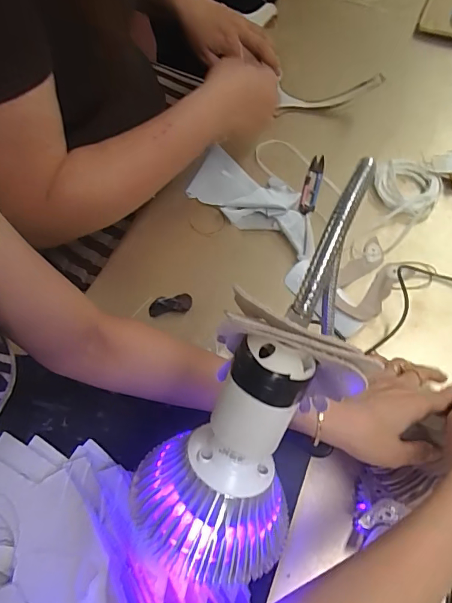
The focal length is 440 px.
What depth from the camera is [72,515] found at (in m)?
0.356

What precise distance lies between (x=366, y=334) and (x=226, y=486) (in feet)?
1.017

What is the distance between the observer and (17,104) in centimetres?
36.7

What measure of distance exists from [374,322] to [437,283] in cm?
9.4

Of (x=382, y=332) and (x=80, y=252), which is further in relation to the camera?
(x=80, y=252)

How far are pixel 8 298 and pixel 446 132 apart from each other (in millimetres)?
579

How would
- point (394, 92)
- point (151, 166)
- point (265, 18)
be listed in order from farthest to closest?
point (265, 18) > point (394, 92) > point (151, 166)

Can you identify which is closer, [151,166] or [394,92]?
[151,166]

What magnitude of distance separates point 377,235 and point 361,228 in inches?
0.85

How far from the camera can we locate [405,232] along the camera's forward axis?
0.538 meters

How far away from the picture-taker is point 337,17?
71.9 centimetres

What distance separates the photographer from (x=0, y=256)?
0.287 metres

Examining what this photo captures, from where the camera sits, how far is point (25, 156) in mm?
401

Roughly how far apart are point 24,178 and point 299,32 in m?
0.540

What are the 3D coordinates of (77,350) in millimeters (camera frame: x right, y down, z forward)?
(-126, 42, 372)

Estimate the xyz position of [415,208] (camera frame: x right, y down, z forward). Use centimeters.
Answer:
(23.5, -11.6, 54.1)

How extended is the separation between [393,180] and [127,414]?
17.39 inches

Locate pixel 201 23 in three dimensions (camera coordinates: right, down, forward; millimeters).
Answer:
(-36, -401, 628)

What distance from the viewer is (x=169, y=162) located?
0.463 m

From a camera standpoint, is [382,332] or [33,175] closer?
[33,175]

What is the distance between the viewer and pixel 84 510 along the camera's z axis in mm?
352

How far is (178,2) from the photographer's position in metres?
0.628

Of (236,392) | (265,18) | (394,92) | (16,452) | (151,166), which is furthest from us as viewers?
(265,18)
